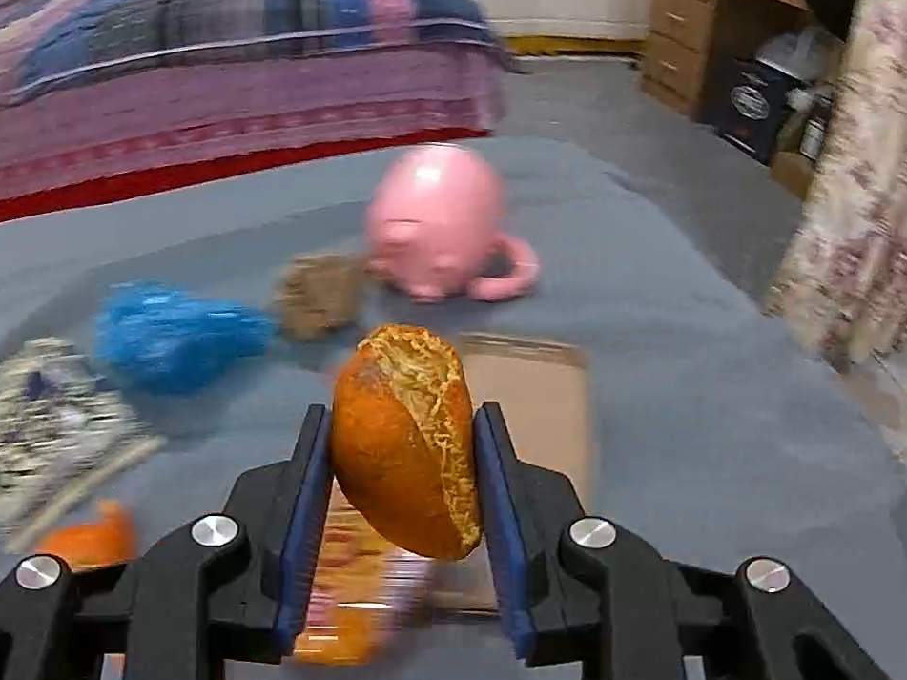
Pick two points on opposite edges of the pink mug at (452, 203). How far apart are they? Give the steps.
True size ≈ 8.8 cm
Endpoints: (451, 145), (454, 292)
Apparent size = √((454 − 451)² + (292 − 145)²) = 147 px
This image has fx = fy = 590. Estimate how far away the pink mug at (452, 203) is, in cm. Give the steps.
Depth = focal length × true size ÷ apparent size = 590 × 8.8 ÷ 147 = 35.3 cm
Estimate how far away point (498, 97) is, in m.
1.21
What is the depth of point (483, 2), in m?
2.44
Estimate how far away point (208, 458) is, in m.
0.26
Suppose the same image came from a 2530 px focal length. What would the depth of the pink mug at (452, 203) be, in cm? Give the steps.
Depth = focal length × true size ÷ apparent size = 2530 × 8.8 ÷ 147 = 151.5 cm
